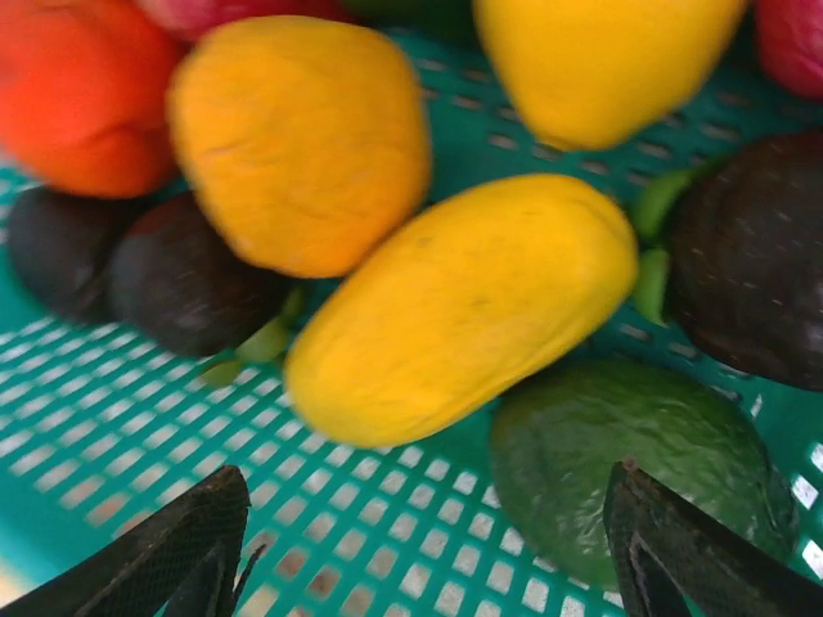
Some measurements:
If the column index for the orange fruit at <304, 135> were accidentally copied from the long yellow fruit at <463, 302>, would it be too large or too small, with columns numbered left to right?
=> too large
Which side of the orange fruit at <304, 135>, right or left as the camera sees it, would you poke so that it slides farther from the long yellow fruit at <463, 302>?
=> right
